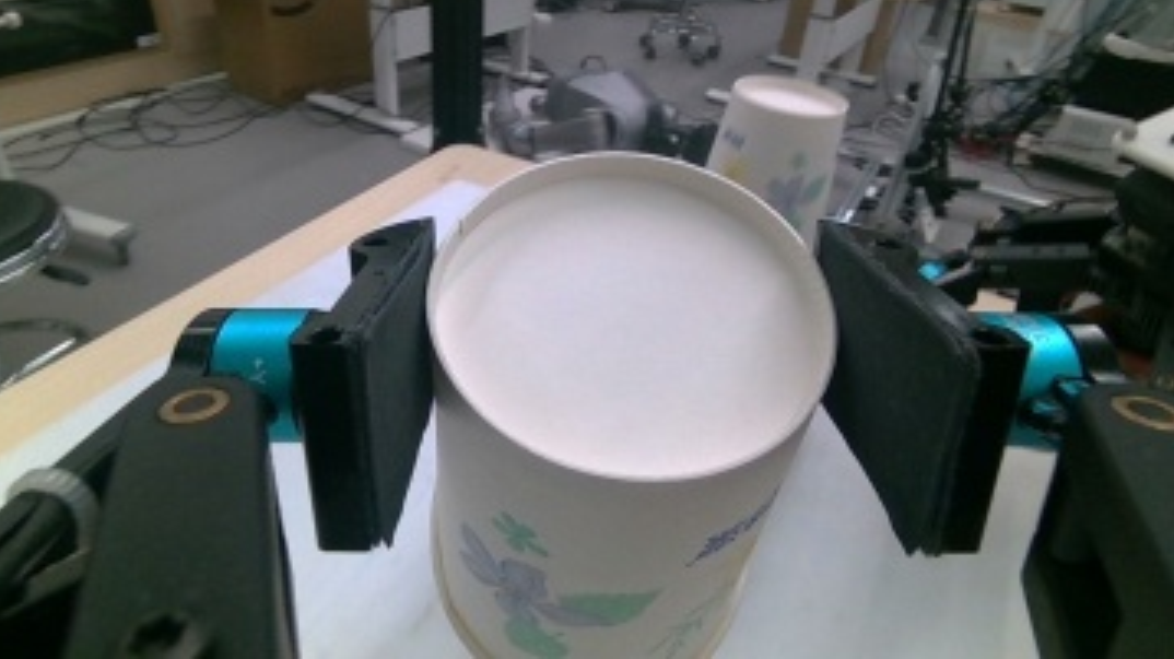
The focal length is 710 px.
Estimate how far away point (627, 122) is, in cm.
203.0
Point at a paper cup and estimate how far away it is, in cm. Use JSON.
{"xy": [775, 145], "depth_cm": 31.8}
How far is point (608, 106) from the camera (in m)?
2.01
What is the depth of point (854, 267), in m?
0.09
